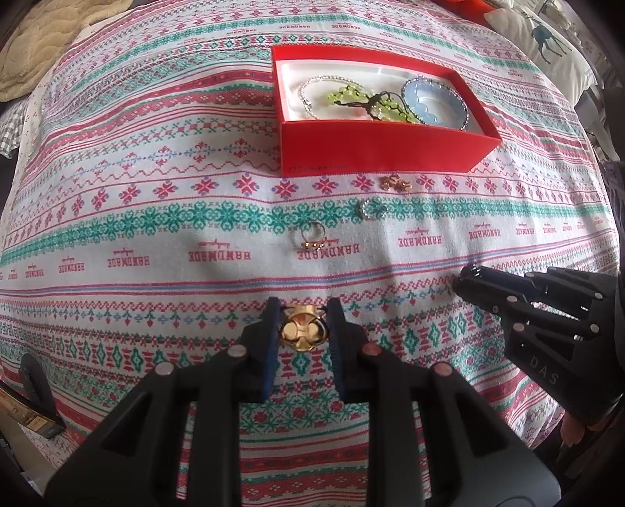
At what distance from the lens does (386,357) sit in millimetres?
73

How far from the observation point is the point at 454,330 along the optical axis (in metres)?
0.141

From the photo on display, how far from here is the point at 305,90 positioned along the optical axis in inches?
5.77

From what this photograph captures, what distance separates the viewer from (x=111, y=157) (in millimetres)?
141

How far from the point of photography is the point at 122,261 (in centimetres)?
13.3

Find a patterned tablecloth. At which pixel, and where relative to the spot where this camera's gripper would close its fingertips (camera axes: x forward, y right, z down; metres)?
(156, 218), offset (0.003, -0.093, -0.052)

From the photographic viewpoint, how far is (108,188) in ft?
0.434

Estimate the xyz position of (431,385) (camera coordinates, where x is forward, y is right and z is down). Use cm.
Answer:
(6.2, 4.3, 4.7)

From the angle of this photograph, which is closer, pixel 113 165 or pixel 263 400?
pixel 263 400

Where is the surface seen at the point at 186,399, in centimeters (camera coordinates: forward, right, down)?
(6.3, -4.0, 5.3)

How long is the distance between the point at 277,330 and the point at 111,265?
0.133 meters

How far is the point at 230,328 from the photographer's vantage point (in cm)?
12.8

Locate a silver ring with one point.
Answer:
(371, 209)

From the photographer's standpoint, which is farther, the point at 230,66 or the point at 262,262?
the point at 230,66

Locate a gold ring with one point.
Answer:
(313, 236)

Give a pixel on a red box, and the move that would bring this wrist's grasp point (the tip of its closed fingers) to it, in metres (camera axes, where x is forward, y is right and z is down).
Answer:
(375, 148), offset (0.014, 0.049, -0.099)

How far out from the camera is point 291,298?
0.138 m

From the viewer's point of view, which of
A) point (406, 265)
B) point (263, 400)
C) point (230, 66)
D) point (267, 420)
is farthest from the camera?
point (230, 66)

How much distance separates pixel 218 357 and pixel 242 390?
14 mm

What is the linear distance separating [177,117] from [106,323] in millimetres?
169

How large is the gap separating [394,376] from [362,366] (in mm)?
13
